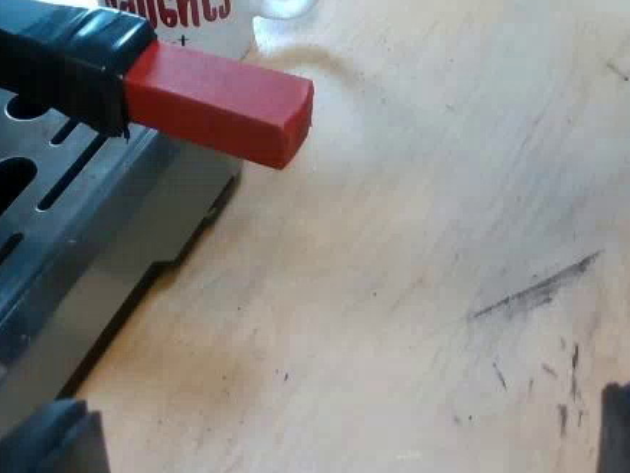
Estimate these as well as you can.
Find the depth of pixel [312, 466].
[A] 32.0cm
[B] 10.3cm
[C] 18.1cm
A
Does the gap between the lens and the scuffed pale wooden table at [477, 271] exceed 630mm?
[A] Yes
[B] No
B
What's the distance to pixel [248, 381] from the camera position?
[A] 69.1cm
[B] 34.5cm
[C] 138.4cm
B
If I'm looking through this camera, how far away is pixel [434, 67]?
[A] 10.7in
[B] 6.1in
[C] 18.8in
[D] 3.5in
C
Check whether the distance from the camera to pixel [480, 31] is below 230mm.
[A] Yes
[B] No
B
